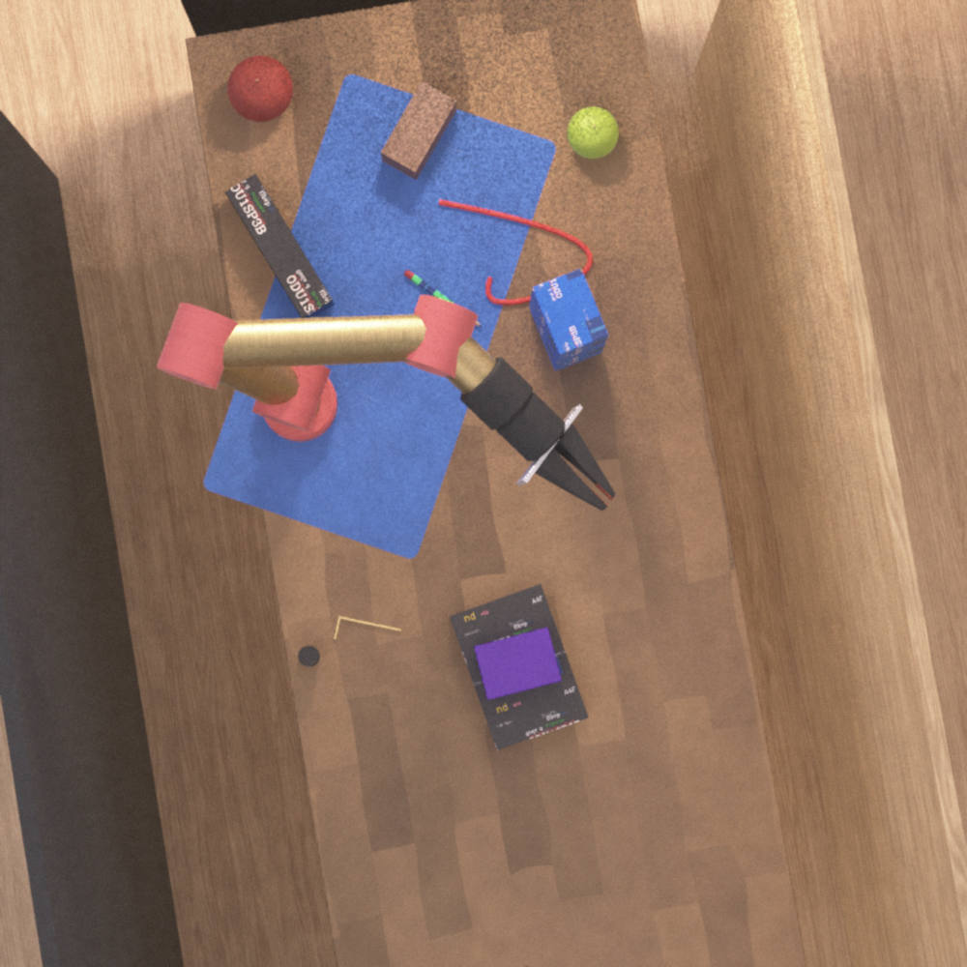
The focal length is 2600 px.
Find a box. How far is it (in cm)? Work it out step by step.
Location: (517, 663)
Edge pixels: (480, 673), (554, 653)
Apparent size = sqrt((554 - 480)^2 + (673 - 653)^2) = 77 px
True size: about 9.5 cm
Distance from the camera = focal length * true size / apparent size = 2600 * 9.5 / 77 = 320.8 cm
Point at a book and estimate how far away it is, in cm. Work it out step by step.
Location: (530, 704)
Edge pixels: (495, 600), (542, 733)
Apparent size = sqrt((542 - 495)^2 + (733 - 600)^2) = 141 px
True size: about 17.7 cm
Distance from the camera = focal length * true size / apparent size = 2600 * 17.7 / 141 = 326.4 cm
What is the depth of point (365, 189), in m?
3.342
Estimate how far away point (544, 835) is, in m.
3.283
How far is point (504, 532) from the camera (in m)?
3.310
